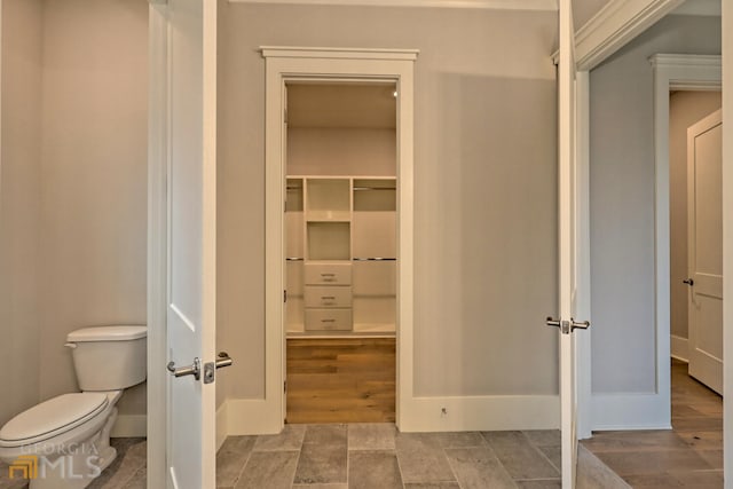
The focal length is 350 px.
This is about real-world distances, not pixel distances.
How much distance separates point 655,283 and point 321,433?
2436mm

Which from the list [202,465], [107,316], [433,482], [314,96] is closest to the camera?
[202,465]

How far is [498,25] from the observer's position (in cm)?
241

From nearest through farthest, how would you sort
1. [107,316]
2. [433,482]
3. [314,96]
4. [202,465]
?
[202,465], [433,482], [107,316], [314,96]

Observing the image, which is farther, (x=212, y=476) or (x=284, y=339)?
(x=284, y=339)

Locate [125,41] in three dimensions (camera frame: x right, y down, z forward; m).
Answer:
(-1.55, -1.30, 2.25)

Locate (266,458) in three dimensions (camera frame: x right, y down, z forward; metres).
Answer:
(-0.58, 1.25, 2.04)

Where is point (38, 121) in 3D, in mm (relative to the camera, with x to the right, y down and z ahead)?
(-2034, -760, 2172)

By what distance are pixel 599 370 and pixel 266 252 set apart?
2.37 m

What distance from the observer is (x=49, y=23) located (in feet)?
7.21

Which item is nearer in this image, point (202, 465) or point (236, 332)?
point (202, 465)

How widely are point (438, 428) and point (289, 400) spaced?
119 centimetres

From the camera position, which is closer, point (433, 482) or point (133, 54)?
point (433, 482)

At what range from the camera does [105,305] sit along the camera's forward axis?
225cm

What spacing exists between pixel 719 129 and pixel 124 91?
4.50 m

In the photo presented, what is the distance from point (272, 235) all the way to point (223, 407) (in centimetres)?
114

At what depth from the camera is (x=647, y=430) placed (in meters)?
2.32

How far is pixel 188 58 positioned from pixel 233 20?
1.42 meters

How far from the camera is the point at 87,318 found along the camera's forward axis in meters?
2.23

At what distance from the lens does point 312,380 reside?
3221 millimetres

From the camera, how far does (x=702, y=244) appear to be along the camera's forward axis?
9.94 ft

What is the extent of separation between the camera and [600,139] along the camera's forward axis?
2.35 m

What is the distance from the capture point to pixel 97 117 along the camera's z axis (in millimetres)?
2234
